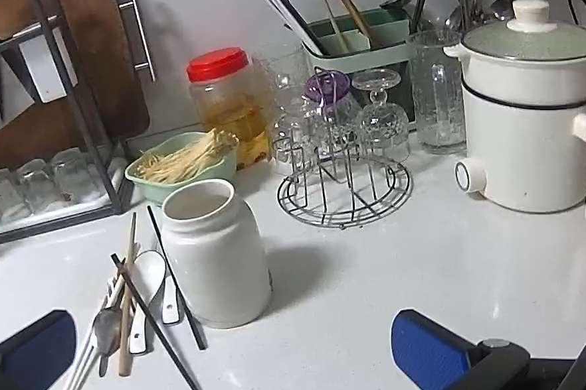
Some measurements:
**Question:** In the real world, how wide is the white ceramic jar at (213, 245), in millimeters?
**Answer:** 85 millimeters

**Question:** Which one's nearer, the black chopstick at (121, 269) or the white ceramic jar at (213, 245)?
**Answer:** the white ceramic jar

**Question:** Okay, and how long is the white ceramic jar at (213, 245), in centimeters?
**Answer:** 14.2 centimeters

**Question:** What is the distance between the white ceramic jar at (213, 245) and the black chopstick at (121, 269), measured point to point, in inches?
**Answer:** 6.8 inches

